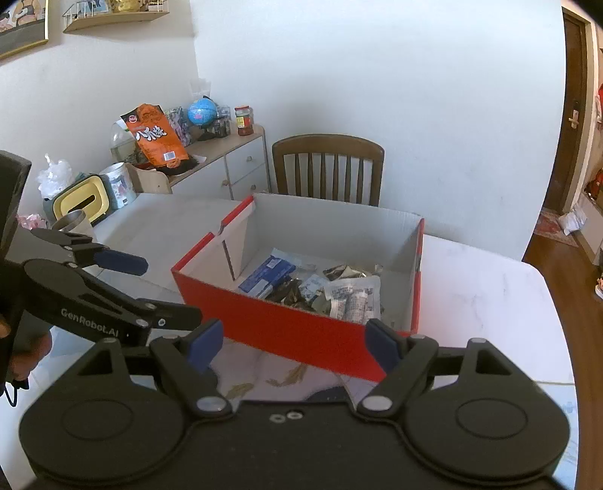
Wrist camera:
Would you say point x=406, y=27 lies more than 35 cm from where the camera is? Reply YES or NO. YES
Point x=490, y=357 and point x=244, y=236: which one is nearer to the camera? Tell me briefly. It looks like point x=490, y=357 is nearer.
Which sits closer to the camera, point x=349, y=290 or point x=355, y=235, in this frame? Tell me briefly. Point x=349, y=290, it seems.
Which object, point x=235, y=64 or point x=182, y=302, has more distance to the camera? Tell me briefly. Point x=235, y=64.
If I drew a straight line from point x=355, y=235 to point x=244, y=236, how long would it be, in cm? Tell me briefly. Around 18.1 cm.
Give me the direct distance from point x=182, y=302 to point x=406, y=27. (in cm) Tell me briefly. Just about 111.2 cm.
